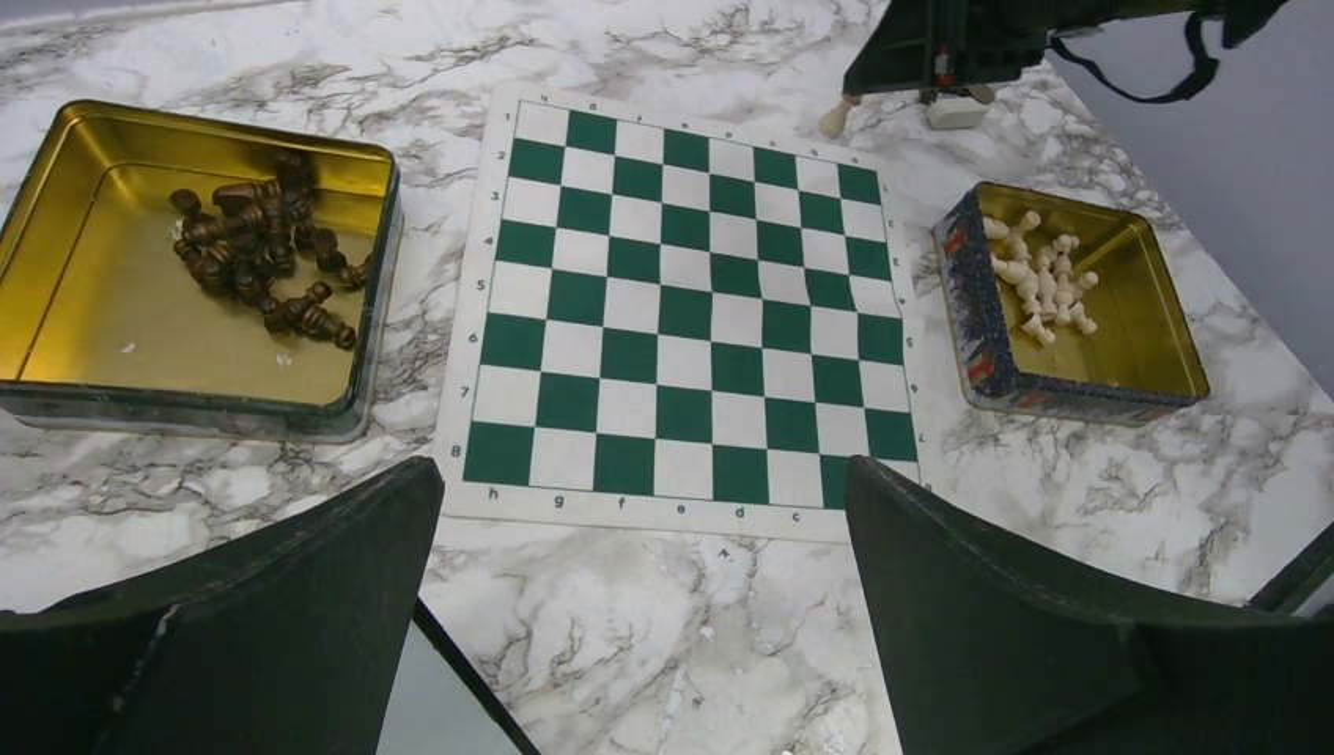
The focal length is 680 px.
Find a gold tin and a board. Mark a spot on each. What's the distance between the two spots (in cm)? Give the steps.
Gold tin: pixel (131, 354), depth: about 36.6 cm
Board: pixel (678, 368), depth: about 45.0 cm
Gap in the image plane: about 29.8 cm
Depth gap = 45.0 - 36.6 = 8.4 cm
Distance = sqrt(gap in the image plane^2 + depth gap^2) = sqrt(29.8^2 + 8.4^2) = 31.0 cm
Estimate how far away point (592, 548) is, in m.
0.39
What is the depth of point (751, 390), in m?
0.46
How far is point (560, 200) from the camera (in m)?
0.48
